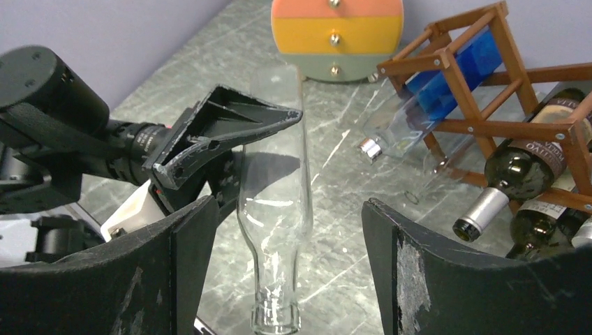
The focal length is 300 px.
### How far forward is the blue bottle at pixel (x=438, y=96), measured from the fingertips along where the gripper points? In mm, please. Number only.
271

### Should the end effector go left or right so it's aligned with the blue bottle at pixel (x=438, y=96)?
right

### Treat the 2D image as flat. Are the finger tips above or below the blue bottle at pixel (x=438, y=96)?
below

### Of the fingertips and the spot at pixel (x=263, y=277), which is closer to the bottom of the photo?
the spot at pixel (x=263, y=277)

